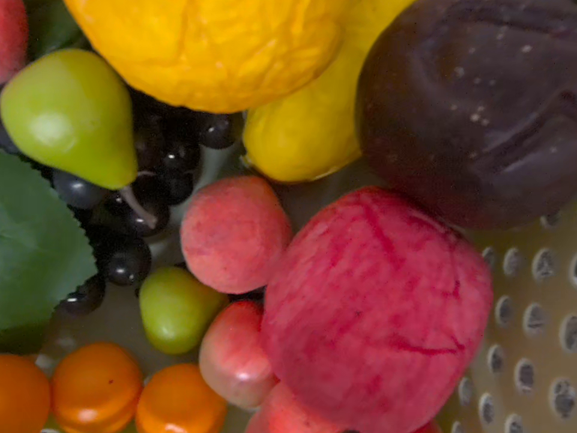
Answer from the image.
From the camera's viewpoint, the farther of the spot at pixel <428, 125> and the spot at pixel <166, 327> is the spot at pixel <166, 327>.
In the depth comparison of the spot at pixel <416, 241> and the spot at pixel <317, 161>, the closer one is the spot at pixel <416, 241>.
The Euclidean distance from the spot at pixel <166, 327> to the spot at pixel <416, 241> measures 92 millimetres.
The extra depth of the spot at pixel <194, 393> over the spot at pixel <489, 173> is 62 millimetres.
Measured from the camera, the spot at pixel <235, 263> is 135 millimetres away.
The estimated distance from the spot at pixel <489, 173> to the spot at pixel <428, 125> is 15 millimetres.
